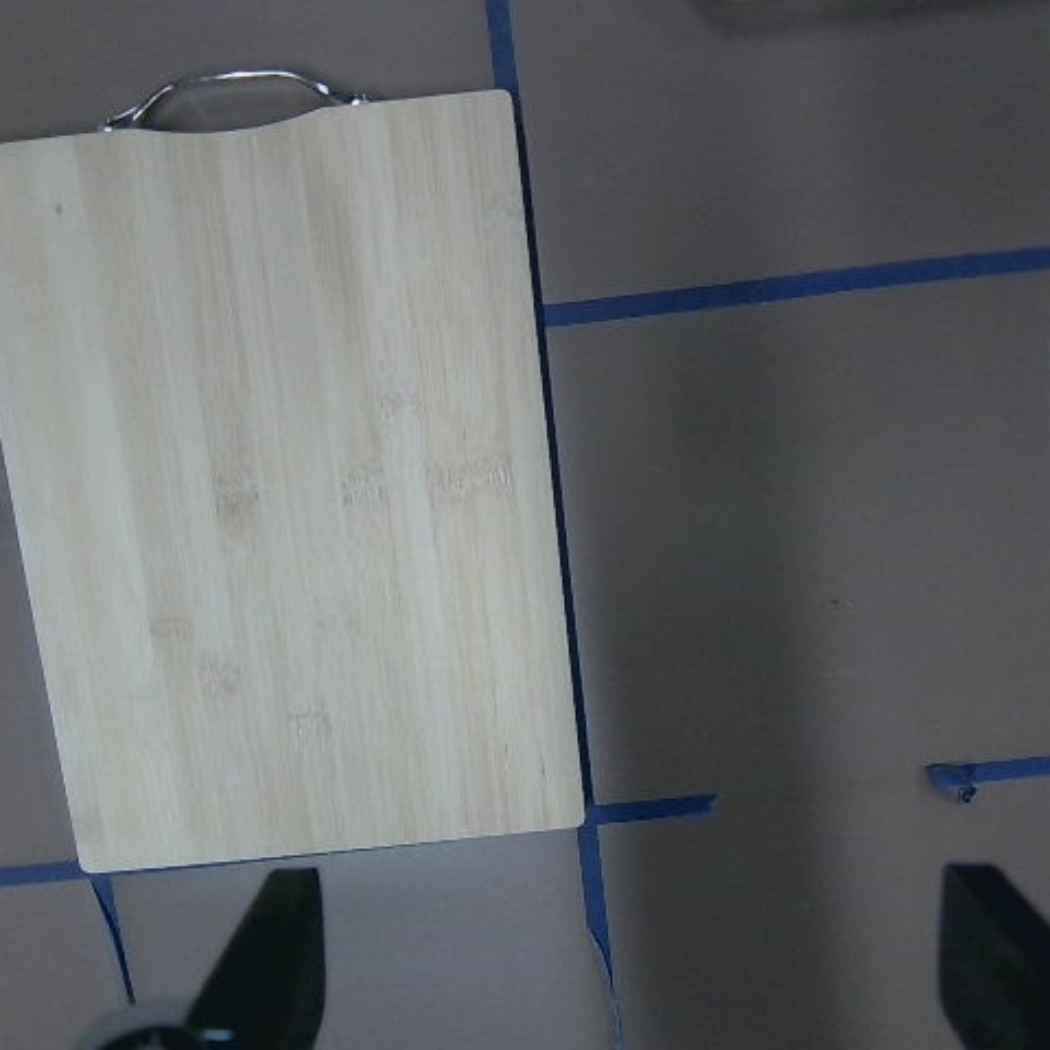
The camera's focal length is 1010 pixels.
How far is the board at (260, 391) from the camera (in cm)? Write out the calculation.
Actual size ≈ 32.7 cm
Edge pixels: (232, 132), (311, 851)
Apparent size = √((311 - 232)² + (851 - 132)²) = 723 px
Depth = focal length · actual size / apparent size = 1010 · 32.7 / 723 = 45.7 cm
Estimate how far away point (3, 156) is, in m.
0.435
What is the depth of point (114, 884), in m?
0.499
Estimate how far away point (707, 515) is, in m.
0.469
